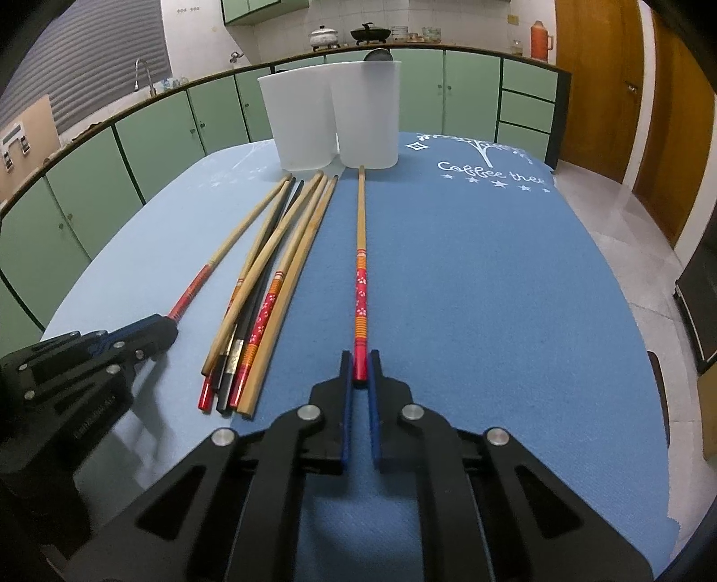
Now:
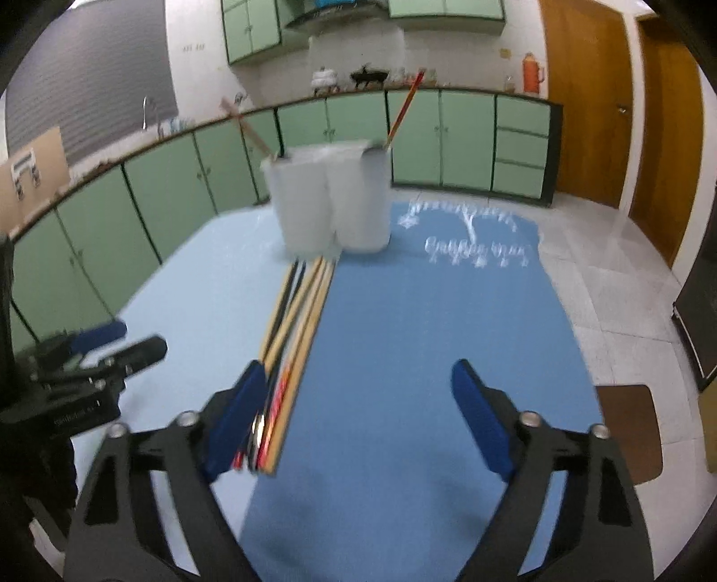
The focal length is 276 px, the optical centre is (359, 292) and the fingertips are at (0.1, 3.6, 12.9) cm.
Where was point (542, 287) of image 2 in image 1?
[566, 213]
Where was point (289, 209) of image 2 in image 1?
[286, 124]
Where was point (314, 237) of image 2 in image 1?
[314, 153]
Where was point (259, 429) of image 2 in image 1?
[235, 357]
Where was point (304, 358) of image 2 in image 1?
[299, 266]
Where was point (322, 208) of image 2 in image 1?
[323, 120]
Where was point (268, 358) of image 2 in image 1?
[255, 263]
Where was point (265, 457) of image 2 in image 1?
[241, 392]
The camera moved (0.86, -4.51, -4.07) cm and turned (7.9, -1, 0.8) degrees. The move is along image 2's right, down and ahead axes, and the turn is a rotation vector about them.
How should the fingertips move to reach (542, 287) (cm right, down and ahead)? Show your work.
In image 1: (566, 213)
Lens distortion: too large to triangulate
Depth by eye ≈ 25.1 cm
Right of the camera ≈ 19.9 cm
Down from the camera ≈ -0.6 cm
From the fingertips = (right, down, depth) - fingertips = (19.9, -0.6, 25.1) - (0.1, 3.6, 12.9) = (19.8, -4.2, 12.2) cm
Is that point where the fingertips would close? no
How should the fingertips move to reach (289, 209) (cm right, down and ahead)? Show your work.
In image 1: (286, 124)
Lens distortion: too large to triangulate
Depth by eye ≈ 31.3 cm
Right of the camera ≈ -8.3 cm
Down from the camera ≈ -10.0 cm
From the fingertips = (right, down, depth) - fingertips = (-8.3, -10.0, 31.3) - (0.1, 3.6, 12.9) = (-8.4, -13.6, 18.4) cm
Is that point where the fingertips would close? no
